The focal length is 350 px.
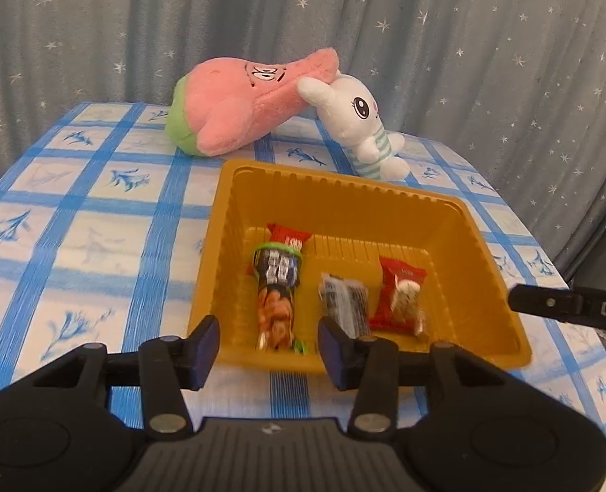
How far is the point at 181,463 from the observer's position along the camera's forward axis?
4.8 centimetres

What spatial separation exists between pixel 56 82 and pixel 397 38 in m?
0.706

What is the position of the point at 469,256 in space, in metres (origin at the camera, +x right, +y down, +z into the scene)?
(0.177, 0.011, 0.340)

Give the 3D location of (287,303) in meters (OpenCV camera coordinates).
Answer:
(-0.012, 0.046, 0.274)

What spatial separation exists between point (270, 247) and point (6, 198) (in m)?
0.334

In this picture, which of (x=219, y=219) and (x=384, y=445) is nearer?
(x=384, y=445)

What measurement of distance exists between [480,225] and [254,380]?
42.2 centimetres

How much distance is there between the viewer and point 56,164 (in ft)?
1.245

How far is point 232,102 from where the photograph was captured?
0.394 m

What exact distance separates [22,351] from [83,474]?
0.251 meters

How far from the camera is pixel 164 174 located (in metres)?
0.413

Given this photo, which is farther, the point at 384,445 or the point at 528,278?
the point at 528,278

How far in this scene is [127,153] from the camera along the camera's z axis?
0.435 metres

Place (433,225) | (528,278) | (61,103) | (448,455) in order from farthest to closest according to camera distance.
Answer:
(61,103) → (528,278) → (433,225) → (448,455)

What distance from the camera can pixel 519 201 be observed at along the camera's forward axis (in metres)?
1.028

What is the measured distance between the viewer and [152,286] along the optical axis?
289 millimetres

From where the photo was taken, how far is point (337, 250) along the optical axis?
372 mm

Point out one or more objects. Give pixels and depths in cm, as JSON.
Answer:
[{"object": "pink plush", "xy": [242, 106], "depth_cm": 39.8}, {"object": "black pack", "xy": [345, 305], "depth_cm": 29.2}, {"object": "white rabbit plush", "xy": [355, 125], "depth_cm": 42.1}, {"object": "red packet", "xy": [291, 237], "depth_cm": 33.2}, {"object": "yellow tray", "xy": [373, 193], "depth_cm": 36.1}, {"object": "red-and-white pack", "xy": [402, 300], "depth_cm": 30.0}]
